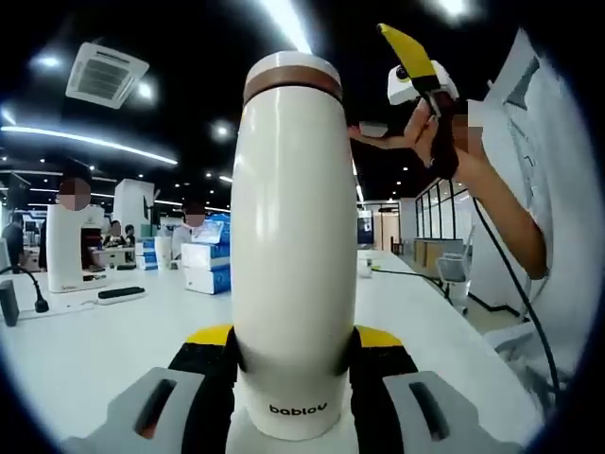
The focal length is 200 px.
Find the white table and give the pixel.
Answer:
(85, 351)

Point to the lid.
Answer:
(293,72)

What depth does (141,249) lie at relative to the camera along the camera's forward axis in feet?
2.266
